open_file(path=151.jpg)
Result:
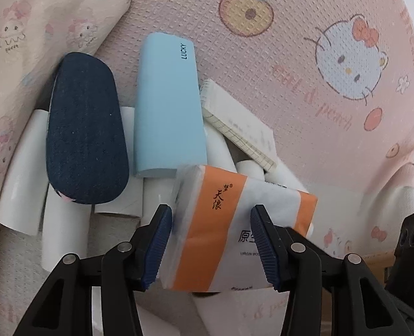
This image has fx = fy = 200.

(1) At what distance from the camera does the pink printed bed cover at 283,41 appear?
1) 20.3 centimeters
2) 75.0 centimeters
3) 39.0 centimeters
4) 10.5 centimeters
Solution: 1
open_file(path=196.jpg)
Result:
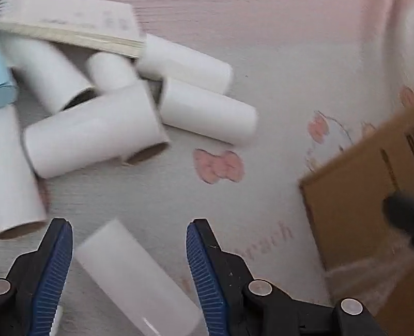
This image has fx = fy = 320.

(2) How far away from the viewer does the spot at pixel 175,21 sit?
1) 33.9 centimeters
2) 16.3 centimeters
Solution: 1
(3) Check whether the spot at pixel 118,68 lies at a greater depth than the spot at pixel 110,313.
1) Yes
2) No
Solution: 1
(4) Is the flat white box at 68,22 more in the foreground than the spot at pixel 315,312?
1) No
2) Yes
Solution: 1
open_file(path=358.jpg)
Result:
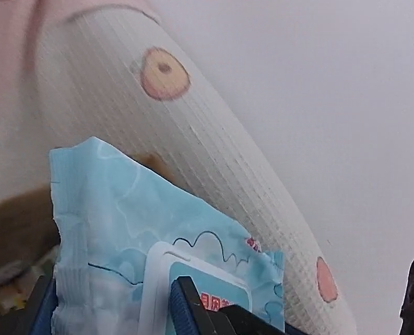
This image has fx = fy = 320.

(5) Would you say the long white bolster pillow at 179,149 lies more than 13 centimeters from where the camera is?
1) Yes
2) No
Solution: 1
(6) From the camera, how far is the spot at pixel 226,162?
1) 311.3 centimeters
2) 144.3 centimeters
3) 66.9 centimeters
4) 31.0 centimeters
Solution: 4
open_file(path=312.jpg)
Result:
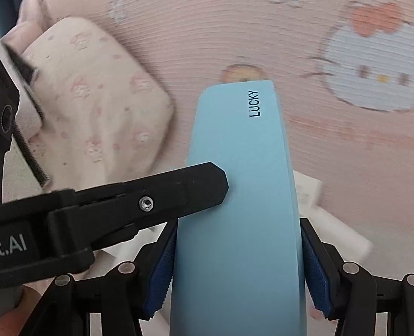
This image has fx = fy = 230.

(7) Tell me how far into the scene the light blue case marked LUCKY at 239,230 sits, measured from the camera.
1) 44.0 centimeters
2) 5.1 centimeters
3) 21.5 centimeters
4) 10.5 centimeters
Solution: 4
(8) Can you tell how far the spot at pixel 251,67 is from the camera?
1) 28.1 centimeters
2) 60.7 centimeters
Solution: 1
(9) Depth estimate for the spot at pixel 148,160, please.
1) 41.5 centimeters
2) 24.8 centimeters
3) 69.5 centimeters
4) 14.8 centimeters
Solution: 1
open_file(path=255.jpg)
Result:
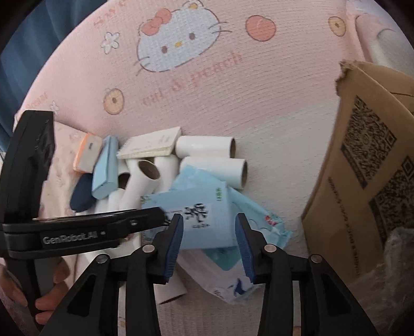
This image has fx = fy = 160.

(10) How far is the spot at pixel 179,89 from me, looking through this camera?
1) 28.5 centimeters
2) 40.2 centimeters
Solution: 1
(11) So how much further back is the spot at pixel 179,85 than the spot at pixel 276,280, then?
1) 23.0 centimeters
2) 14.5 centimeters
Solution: 1
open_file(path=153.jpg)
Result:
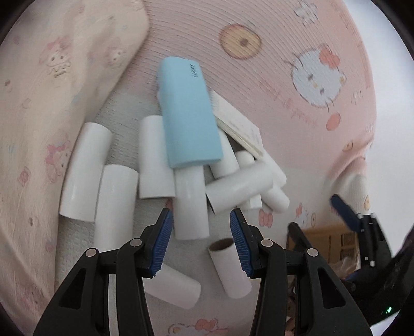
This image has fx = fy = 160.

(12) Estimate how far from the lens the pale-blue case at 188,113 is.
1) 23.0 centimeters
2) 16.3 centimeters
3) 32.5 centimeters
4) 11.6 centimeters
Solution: 2
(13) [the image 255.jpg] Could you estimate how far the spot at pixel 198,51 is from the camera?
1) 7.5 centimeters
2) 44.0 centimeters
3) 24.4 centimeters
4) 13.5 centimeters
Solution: 3
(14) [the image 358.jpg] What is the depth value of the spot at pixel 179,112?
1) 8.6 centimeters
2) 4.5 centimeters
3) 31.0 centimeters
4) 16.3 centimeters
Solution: 3
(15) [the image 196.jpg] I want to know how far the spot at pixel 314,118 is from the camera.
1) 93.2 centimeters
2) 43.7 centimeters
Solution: 2
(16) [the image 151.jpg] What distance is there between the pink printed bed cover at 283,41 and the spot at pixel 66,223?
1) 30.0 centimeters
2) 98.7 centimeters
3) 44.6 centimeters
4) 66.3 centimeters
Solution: 1
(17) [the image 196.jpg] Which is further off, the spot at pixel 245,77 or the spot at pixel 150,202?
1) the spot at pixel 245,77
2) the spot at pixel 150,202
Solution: 1
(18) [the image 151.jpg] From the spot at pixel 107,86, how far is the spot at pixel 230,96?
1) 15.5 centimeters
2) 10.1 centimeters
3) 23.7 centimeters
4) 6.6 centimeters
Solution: 1
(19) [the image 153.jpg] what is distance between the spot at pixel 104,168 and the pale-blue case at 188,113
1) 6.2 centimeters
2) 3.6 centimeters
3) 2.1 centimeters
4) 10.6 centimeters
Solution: 4
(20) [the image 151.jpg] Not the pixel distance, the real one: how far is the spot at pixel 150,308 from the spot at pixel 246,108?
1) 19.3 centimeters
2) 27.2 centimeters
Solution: 2
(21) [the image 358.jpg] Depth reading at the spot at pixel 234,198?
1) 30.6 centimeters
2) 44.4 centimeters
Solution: 1
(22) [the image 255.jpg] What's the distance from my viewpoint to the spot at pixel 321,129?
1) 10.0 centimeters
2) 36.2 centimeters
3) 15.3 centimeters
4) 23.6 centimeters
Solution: 4
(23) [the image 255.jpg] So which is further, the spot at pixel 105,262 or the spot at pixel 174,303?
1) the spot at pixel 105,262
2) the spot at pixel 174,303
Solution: 2
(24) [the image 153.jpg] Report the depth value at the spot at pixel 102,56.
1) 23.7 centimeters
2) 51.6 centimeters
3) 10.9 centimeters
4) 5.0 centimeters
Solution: 3
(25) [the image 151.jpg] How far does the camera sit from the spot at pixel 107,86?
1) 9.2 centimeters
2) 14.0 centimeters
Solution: 2
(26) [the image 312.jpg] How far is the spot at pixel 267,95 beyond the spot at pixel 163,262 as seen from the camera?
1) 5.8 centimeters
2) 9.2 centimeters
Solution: 1
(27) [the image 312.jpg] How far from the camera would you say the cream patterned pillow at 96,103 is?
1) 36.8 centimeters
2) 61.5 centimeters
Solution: 1
